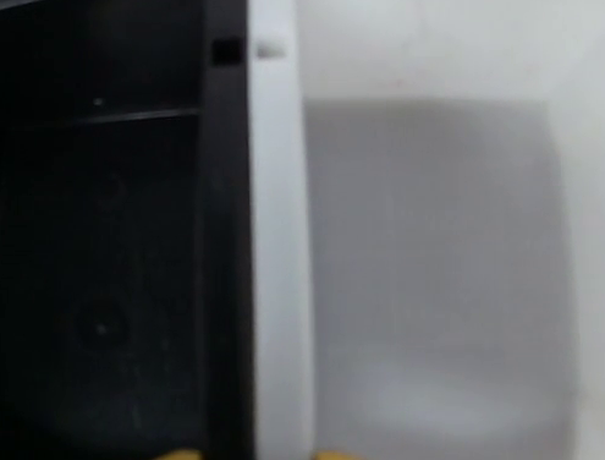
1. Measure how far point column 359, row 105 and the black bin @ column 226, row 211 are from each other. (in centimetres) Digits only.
10.3
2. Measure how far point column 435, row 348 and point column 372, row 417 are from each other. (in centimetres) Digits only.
3.1
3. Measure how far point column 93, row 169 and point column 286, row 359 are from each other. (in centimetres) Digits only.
12.0
